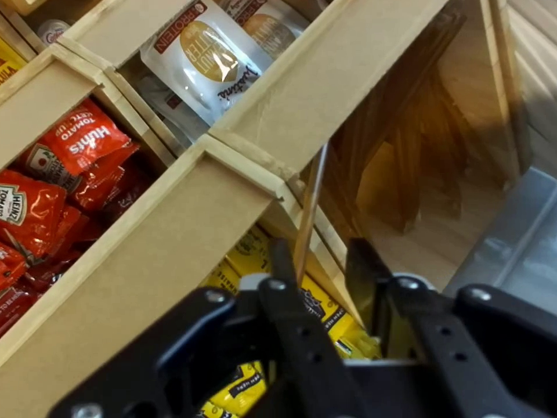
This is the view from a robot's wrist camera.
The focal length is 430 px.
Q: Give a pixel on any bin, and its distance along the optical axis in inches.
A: x=334, y=87, 8.0 in
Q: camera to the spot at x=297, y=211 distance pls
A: 7.5 in
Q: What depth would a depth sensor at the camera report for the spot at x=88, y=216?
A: 10.3 in
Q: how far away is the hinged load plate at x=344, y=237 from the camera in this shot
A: not found
